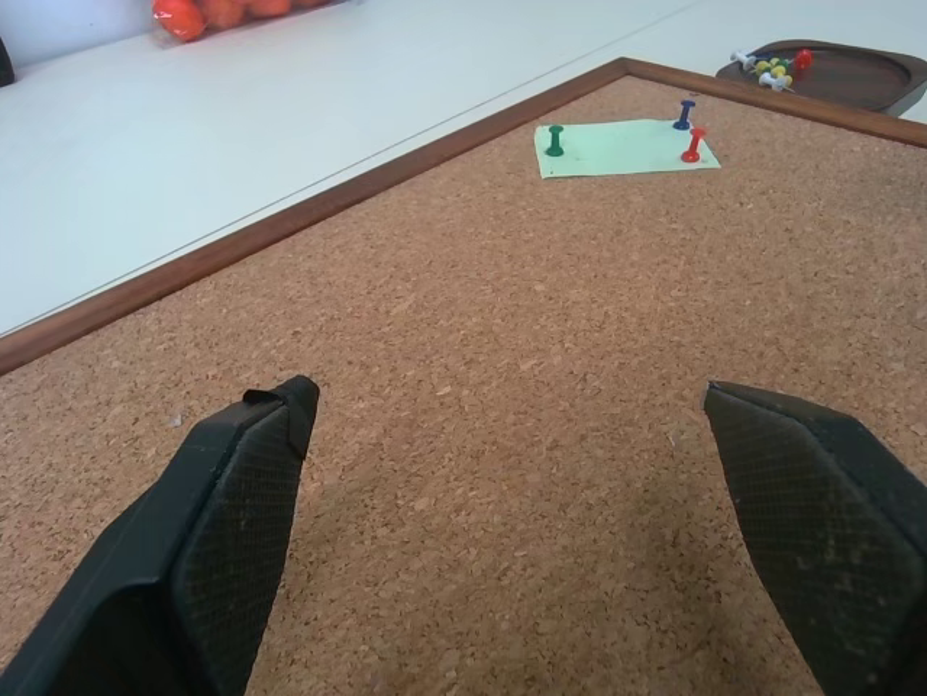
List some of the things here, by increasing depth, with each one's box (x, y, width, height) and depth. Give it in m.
- cork board: [0, 77, 927, 619], 0.139 m
- red push pin: [681, 128, 26, 36], 0.242 m
- green push pin: [546, 125, 17, 32], 0.255 m
- green paper note: [534, 119, 186, 59], 0.256 m
- brown wooden tray: [717, 39, 210, 77], 0.289 m
- white push pin: [759, 72, 33, 19], 0.289 m
- red push pin: [794, 49, 19, 22], 0.302 m

